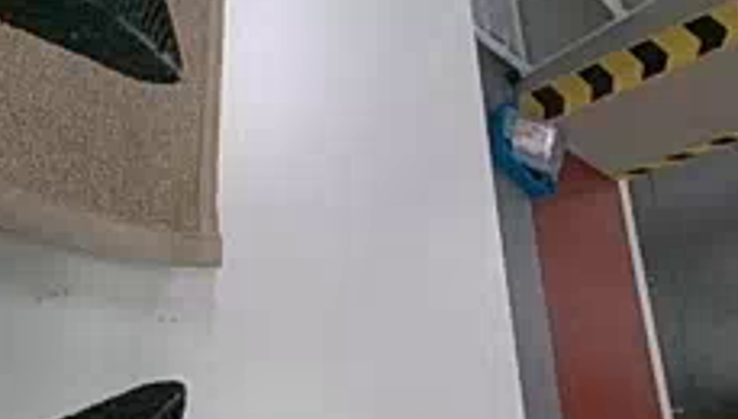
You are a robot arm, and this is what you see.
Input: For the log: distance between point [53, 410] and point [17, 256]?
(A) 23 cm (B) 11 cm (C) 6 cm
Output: (C)
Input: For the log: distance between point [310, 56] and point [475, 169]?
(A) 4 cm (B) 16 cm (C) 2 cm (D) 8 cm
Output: (B)
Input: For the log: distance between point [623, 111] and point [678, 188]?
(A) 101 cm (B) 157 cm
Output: (B)
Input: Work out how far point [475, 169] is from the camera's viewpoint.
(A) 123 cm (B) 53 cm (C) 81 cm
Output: (B)
